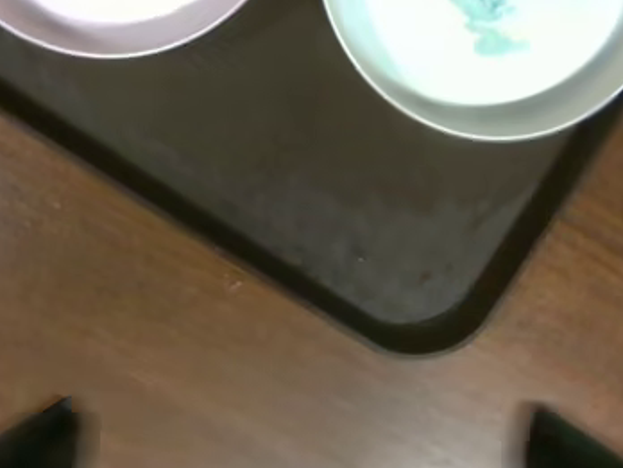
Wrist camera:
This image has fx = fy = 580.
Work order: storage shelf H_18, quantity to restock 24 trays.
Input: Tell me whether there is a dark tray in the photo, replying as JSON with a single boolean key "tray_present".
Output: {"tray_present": true}
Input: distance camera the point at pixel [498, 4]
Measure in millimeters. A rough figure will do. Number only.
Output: 312
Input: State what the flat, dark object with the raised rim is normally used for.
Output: Carrying or holding items
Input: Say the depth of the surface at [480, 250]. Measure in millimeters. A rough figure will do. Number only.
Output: 325
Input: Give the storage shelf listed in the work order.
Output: H_18
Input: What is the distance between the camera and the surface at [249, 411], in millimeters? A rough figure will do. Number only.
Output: 323
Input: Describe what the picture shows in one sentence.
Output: Two round, pale dishes, both cut off by the top of the frame, sit on a dark tray with rounded corners on a brown wooden surface, with blurry dark shapes at the bottom corners.
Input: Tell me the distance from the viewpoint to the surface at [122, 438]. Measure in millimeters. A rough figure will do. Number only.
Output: 318
